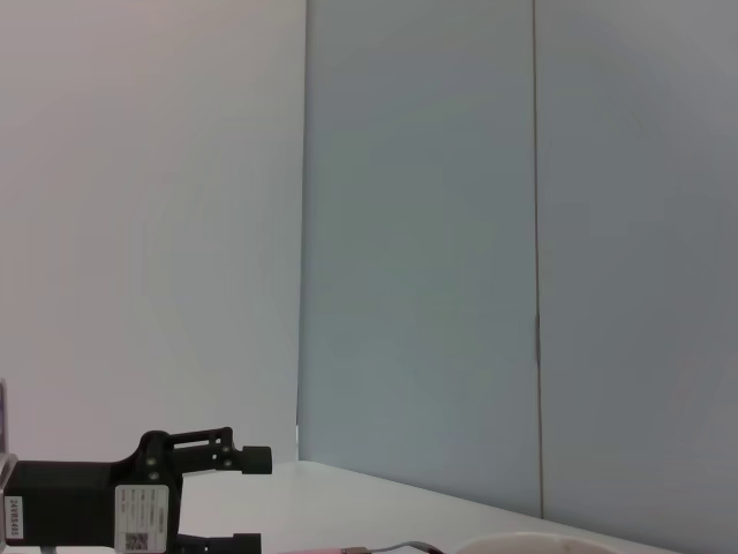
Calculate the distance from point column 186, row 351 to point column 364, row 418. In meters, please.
It's about 0.238 meters.

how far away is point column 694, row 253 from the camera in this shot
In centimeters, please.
That's 61.0 centimeters.

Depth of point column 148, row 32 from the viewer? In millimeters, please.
834 millimeters from the camera.

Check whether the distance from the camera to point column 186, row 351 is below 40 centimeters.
No.

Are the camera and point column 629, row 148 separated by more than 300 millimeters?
Yes.

